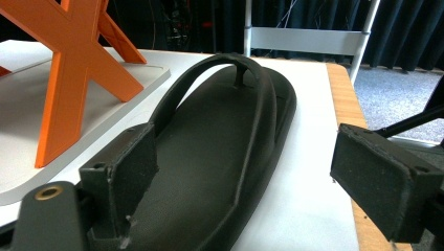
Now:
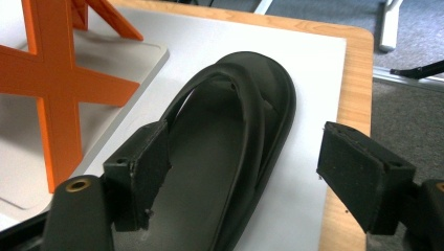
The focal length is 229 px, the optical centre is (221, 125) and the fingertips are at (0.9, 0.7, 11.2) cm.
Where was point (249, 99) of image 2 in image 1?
[262, 74]
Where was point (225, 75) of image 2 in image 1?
[232, 60]
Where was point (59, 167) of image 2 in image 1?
[53, 143]
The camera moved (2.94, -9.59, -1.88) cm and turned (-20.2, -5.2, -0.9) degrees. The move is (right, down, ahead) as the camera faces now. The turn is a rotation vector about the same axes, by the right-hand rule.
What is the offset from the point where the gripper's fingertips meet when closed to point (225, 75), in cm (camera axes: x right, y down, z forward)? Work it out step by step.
Same point in image 1: (232, 60)
Lens distortion: small
Corrected for the turn = (232, 60) rotated by (20.2, 5.2, 0.9) degrees = (259, -43)
Disparity in y = -43 - 75 = -118 px
Pixels from centre = -43 - 125 = -168 px
Depth = (focal length * move down - pixels from centre * move ahead) / disparity = (229 * (-9.59) - (-168) * (-1.88)) / (-118) = (-2196.11 - 315.84) / (-118) = -2511.95 / (-118) = 21.3 cm
Right of the camera = (x - centre x) * depth / focal length = (225 - 221) * 21.3 / 229 = 0.4 cm
Down from the camera = (y - centre y) * depth / focal length = (75 - 125) * 21.3 / 229 = -4.7 cm
From the fingertips = (right, down, depth) - fingertips = (0.4, -4.7, 21.3) - (0.9, 0.7, 11.2) = (-0.5, -5.4, 10.1) cm
Between the fingers? no
